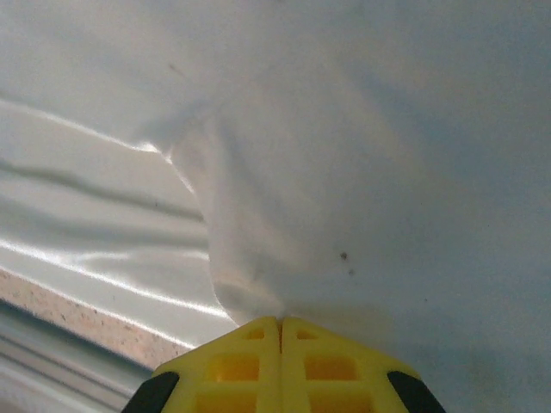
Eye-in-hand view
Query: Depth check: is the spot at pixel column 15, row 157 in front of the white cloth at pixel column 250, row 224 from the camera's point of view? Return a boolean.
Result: False
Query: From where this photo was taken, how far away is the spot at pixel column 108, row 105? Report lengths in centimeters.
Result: 13.0
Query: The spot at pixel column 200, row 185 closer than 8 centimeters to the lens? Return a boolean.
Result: False
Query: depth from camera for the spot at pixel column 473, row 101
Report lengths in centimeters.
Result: 9.3
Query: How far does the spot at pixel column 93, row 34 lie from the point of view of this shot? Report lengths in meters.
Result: 0.118
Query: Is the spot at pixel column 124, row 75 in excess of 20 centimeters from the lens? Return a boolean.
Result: False
